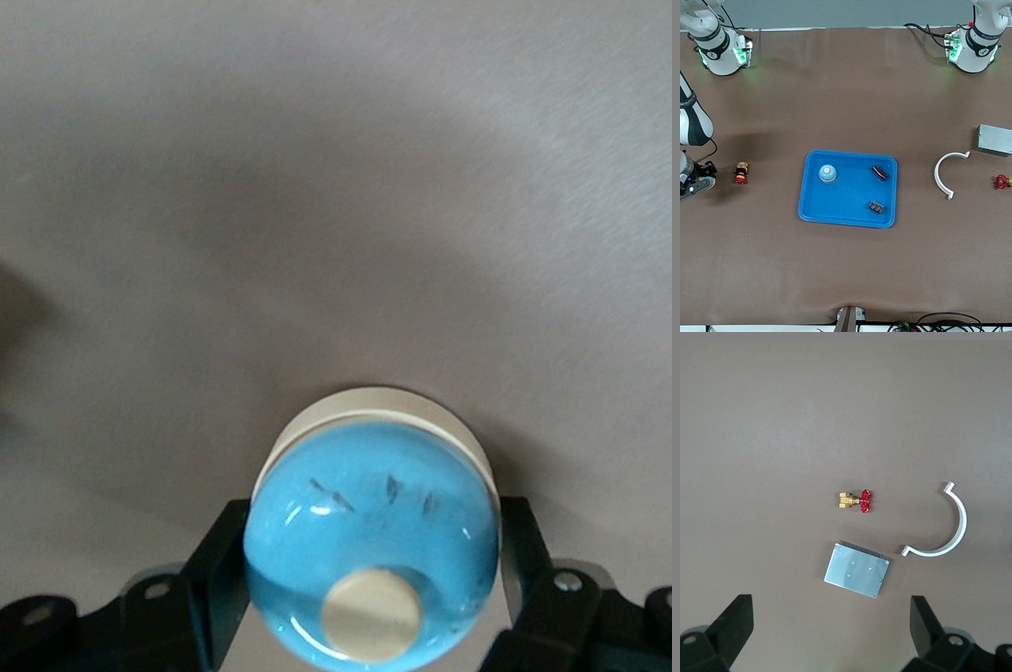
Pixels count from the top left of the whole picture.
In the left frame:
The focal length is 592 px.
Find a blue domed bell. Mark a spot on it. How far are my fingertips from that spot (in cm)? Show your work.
Where the fingertips would meet: at (377, 523), depth: about 16.4 cm
Blue domed bell: at (375, 543), depth: about 11.6 cm
Forward = object depth - fingertip depth = 11.6 - 16.4 = -4.8 cm
Right of the fingertips: about 0.3 cm
Down from the fingertips: about -1.3 cm
Distance = sqrt(forward^2 + right^2 + down^2) = sqrt((-4.8)^2 + 0.3^2 + (-1.3)^2) = 5.0 cm
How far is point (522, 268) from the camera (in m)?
0.140
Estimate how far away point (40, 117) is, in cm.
13.3
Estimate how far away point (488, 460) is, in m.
0.147
